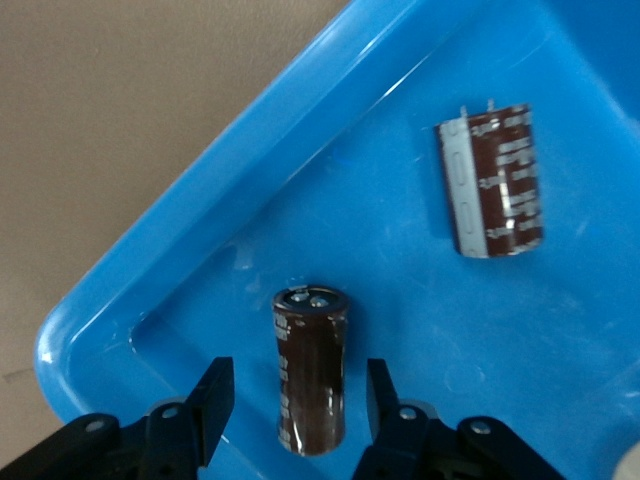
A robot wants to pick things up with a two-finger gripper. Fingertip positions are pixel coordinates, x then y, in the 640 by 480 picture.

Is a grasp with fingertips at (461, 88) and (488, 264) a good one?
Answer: Yes

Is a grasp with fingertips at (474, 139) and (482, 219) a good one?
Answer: No

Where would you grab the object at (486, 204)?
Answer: [[410, 195], [549, 163]]

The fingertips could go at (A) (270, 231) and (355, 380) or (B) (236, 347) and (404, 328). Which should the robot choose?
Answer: B

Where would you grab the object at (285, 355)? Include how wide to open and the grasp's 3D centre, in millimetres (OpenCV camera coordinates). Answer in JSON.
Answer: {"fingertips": [[262, 351], [374, 357]], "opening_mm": 47, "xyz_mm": [-2, 46, 163]}

